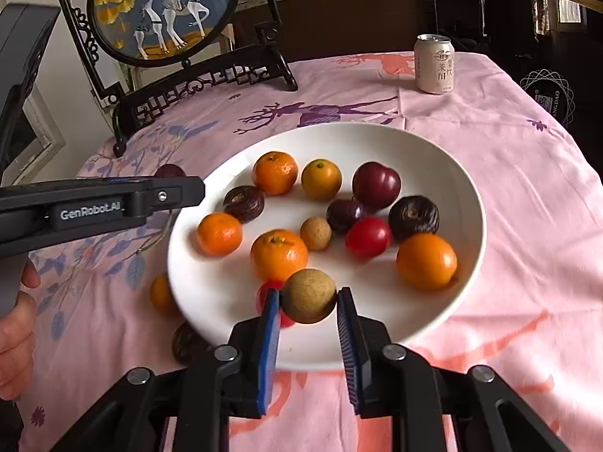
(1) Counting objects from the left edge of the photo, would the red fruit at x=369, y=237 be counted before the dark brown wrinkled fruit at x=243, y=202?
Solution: No
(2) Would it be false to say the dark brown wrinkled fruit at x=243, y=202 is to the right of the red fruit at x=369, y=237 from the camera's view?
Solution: Yes
